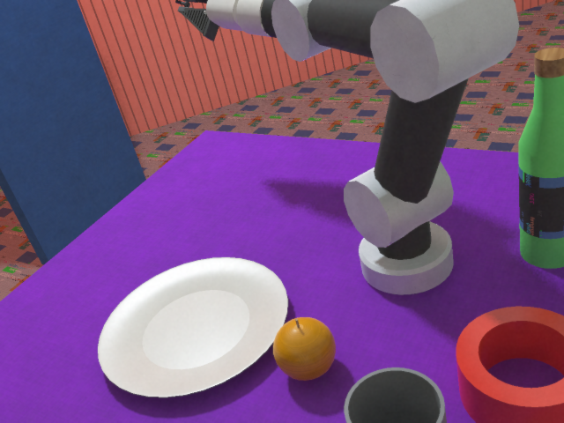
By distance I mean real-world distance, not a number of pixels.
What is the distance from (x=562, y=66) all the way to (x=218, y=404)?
454 mm

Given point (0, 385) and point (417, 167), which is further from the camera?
point (0, 385)

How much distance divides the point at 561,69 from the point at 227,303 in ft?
1.414

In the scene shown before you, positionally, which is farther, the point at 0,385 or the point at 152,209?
the point at 152,209

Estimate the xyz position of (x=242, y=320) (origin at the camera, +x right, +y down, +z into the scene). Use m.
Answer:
(-0.044, 0.123, 0.715)

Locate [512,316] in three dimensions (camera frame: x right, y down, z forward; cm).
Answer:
(20.8, 9.5, 57.4)

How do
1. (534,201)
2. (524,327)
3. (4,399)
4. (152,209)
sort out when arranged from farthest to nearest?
(152,209)
(4,399)
(534,201)
(524,327)

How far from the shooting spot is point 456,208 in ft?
2.659

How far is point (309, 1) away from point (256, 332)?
38.2 centimetres

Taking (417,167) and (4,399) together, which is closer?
(417,167)

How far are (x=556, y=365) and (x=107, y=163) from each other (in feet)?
6.878

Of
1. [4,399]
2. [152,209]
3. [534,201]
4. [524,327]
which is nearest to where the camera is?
[524,327]

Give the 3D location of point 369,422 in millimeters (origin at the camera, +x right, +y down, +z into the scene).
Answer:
(71, 171, 514)

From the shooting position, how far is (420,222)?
2.180ft

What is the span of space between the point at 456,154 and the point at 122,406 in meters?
0.570

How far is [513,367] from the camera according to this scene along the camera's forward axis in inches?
23.08

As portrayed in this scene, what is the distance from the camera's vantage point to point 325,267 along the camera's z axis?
0.768 metres

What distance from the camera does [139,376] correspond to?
66.4 cm

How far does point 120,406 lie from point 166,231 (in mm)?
315

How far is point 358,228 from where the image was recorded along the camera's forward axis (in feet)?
2.298

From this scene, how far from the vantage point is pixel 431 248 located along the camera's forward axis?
700 mm

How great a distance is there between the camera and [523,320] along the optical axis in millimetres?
568

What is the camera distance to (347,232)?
81.8 centimetres
